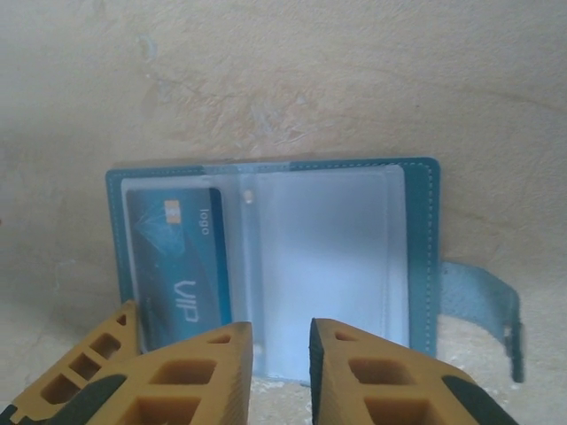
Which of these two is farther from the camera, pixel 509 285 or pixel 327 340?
pixel 509 285

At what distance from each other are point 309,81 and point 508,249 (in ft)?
0.331

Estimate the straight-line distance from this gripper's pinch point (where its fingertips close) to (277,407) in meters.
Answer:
0.101

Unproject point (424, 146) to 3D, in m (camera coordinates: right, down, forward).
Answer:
(0.055, -0.025, 0.134)

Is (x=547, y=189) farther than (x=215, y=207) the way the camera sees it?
No

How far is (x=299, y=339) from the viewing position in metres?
0.162

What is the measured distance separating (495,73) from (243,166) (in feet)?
0.344

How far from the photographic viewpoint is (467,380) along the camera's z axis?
6.3cm

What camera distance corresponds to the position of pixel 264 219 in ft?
0.526

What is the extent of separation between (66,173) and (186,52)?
0.333 feet

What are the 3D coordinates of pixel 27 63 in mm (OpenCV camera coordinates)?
(-144, -84, 197)

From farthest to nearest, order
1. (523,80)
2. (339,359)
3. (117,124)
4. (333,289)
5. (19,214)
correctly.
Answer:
(19,214) > (117,124) > (333,289) > (523,80) > (339,359)

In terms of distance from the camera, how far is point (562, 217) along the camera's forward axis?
12.2 cm

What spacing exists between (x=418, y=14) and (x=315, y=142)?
0.060 meters

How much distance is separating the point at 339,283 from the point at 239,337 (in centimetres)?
8.0

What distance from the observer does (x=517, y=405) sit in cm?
13.5

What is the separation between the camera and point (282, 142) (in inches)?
6.02

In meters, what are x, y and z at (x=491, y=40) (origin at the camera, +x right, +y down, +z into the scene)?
(0.074, -0.060, 0.122)

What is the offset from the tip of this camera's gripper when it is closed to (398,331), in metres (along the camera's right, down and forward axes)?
(0.048, 0.017, 0.052)

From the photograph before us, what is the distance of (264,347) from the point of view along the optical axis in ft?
0.555

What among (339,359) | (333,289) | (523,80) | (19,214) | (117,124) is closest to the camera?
(339,359)

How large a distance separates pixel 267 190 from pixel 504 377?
0.122 m

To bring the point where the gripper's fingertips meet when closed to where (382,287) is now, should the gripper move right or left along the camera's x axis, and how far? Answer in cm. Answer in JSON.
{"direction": "right", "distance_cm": 4.2}

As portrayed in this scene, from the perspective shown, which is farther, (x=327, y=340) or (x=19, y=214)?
(x=19, y=214)

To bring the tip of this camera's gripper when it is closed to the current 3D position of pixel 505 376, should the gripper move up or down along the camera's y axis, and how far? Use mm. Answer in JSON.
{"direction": "down", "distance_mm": 31}

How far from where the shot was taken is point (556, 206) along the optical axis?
12.2 cm

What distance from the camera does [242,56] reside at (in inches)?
6.05
